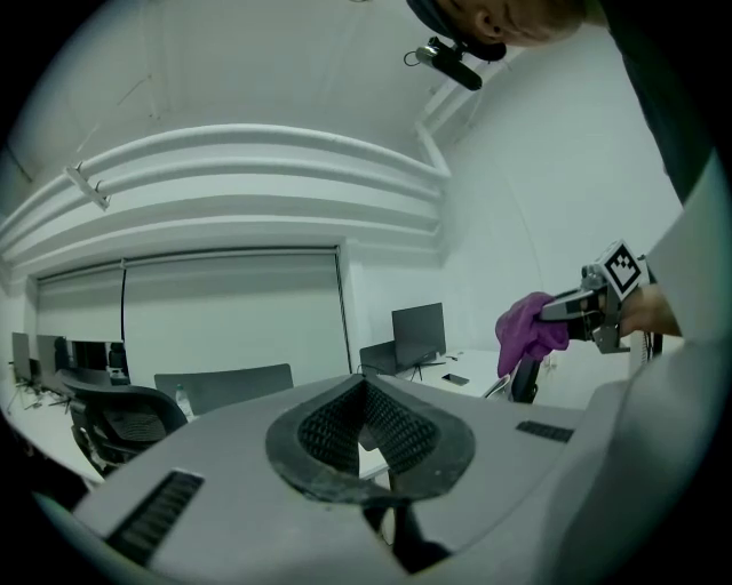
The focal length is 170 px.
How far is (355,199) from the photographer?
1.20m

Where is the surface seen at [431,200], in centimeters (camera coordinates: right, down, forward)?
(54.7, -73.1, 124.6)

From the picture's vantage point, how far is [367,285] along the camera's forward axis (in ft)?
4.07

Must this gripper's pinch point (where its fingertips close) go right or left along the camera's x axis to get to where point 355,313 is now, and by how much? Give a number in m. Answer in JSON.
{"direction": "left", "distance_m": 0.068}

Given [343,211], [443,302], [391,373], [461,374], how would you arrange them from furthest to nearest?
[443,302]
[343,211]
[391,373]
[461,374]

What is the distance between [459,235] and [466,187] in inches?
19.34

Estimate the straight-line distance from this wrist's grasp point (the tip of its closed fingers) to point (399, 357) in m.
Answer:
0.94

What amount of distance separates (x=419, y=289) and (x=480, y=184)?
1155 millimetres

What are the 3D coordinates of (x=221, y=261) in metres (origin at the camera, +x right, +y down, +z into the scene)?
(-1.012, -0.211, 1.009)

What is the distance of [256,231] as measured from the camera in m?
0.96

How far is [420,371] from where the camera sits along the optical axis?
1.07 metres

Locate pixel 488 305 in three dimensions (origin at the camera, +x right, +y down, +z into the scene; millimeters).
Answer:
(1083, 129, 1301)

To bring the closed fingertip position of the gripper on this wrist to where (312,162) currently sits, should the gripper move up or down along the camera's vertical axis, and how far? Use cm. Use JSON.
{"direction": "up", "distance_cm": 75.7}

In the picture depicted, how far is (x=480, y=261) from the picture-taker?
1.35 meters

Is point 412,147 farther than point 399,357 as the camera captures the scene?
Yes

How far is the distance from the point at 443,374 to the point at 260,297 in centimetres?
132.2

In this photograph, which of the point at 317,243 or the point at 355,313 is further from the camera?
the point at 317,243

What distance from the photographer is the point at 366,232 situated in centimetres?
133.3

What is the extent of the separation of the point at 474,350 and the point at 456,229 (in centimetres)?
114.8

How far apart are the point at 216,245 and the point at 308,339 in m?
0.93

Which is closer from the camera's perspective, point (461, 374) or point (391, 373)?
point (461, 374)

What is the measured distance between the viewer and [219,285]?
3.211ft

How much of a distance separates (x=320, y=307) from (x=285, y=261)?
44.3cm

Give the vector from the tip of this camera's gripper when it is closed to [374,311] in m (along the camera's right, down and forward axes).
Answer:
(0.068, 0.094, 1.111)

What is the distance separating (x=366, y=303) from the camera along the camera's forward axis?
1190mm

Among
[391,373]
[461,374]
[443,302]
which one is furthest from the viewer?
[443,302]

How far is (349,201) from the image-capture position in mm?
1174
